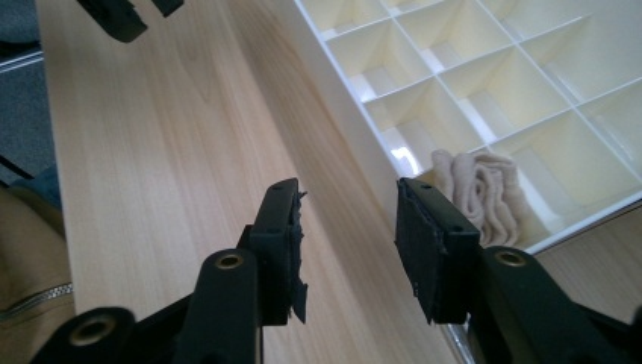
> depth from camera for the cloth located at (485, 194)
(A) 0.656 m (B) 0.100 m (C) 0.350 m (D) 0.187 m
(D)
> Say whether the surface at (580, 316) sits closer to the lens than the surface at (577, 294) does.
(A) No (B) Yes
(B)
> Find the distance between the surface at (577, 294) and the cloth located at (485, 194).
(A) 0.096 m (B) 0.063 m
(A)
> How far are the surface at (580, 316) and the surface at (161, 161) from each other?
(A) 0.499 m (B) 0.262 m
(B)
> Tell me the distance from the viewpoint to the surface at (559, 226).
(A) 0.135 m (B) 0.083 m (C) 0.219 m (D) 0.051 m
(C)
